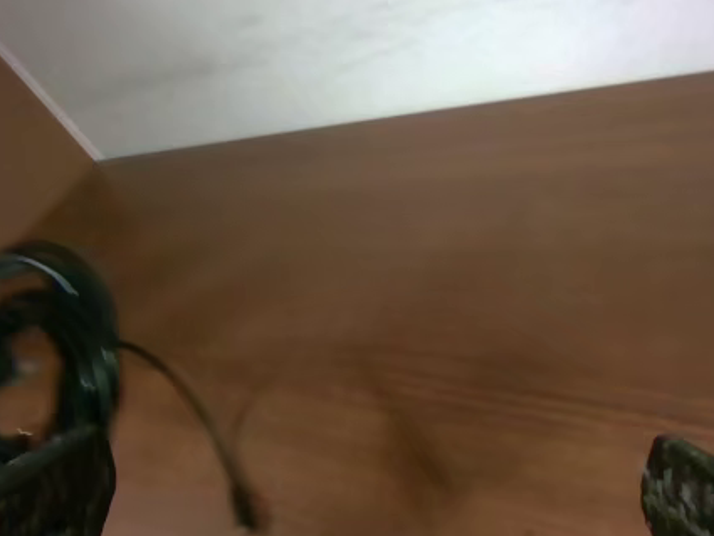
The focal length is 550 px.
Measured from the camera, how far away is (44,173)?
3.388 ft

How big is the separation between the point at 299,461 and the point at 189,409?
147mm

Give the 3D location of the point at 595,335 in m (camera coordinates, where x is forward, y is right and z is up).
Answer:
(0.403, 0.180, -0.051)

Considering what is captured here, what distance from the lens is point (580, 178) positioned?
1.727ft

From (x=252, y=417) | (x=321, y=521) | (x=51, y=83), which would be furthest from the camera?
(x=51, y=83)

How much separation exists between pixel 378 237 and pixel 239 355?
0.189 metres

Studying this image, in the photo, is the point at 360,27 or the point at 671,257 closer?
the point at 671,257

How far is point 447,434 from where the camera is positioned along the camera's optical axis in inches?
15.66

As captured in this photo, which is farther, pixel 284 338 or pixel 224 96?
pixel 224 96

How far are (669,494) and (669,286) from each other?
373 mm

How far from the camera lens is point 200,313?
0.623 metres

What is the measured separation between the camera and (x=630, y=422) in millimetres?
350

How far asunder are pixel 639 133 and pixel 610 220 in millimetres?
129

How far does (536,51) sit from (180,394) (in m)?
0.537

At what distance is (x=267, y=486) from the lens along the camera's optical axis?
0.430 m

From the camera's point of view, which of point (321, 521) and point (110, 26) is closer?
point (321, 521)

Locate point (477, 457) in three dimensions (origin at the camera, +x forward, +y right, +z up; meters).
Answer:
(0.377, 0.084, -0.132)

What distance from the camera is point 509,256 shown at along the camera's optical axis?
49.4 centimetres

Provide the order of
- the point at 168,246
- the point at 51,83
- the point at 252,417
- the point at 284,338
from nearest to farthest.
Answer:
1. the point at 252,417
2. the point at 284,338
3. the point at 168,246
4. the point at 51,83

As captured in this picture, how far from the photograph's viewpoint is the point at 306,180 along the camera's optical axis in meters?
0.737

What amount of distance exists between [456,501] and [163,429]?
0.291 meters

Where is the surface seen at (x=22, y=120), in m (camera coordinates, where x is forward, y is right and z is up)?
(0.998, -0.600, 0.266)

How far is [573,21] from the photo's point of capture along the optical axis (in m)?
0.573
